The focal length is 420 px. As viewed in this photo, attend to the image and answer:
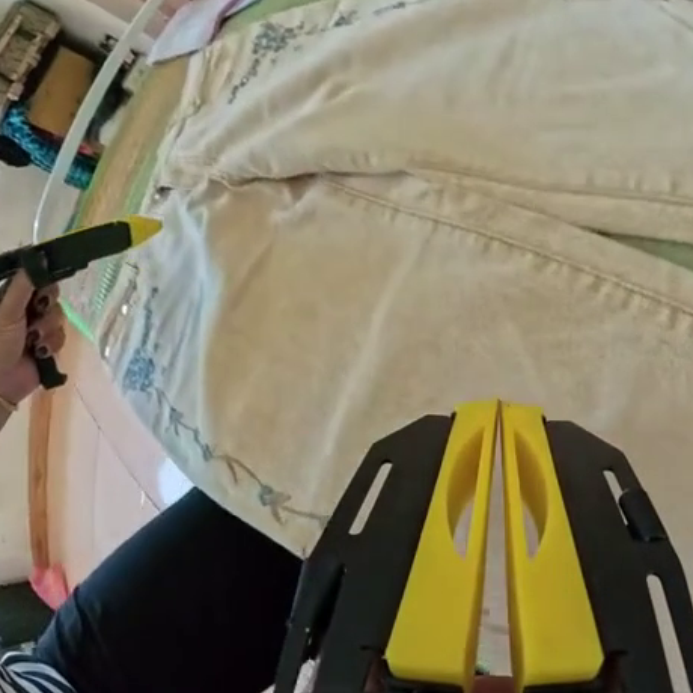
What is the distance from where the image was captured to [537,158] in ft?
0.693

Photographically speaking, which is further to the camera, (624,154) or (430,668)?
(624,154)

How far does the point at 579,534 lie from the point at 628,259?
162mm

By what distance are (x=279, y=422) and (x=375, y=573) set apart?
21.9cm

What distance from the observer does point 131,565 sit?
33.3 cm

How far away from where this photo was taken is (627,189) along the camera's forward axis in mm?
177

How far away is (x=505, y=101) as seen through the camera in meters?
0.232

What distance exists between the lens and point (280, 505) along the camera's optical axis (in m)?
0.266

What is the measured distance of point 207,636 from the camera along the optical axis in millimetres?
310

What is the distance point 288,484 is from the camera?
266 mm

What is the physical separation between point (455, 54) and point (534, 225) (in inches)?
6.40

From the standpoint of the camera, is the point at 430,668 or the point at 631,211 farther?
the point at 631,211

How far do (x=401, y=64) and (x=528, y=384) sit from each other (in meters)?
0.267

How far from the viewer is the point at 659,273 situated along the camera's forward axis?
0.160 m

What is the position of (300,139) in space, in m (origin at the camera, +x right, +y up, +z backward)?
(-0.044, 0.161, -0.325)

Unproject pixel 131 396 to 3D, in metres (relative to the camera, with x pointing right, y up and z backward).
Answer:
(-0.225, -0.043, -0.424)

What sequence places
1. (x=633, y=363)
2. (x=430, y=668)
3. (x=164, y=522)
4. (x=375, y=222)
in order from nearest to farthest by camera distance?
1. (x=430, y=668)
2. (x=633, y=363)
3. (x=375, y=222)
4. (x=164, y=522)

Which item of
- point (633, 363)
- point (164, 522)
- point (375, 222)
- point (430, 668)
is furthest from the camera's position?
point (164, 522)

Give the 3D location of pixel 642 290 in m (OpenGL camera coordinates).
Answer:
(0.135, 0.032, -0.163)

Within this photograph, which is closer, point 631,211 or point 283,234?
point 631,211

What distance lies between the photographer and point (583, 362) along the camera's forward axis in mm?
174

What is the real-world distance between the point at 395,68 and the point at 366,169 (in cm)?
9.9

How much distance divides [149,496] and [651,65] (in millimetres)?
1988
